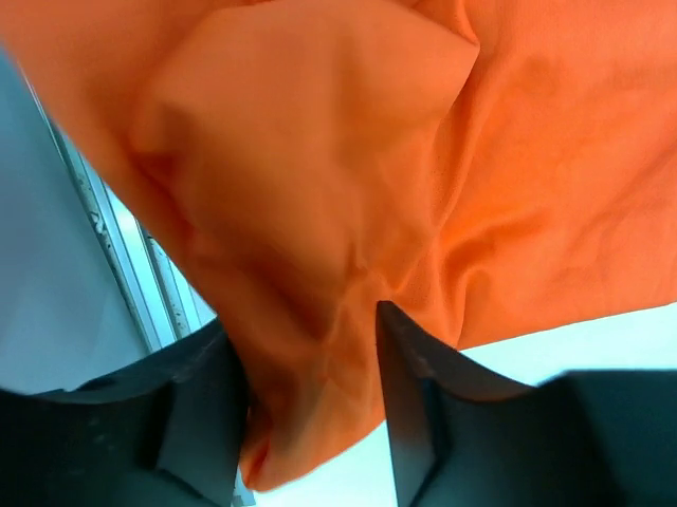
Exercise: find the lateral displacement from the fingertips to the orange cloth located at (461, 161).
Right: 55 millimeters

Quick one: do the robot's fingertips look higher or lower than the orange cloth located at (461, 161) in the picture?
Lower

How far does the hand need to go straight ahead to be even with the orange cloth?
51 millimeters

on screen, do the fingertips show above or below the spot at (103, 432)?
Above

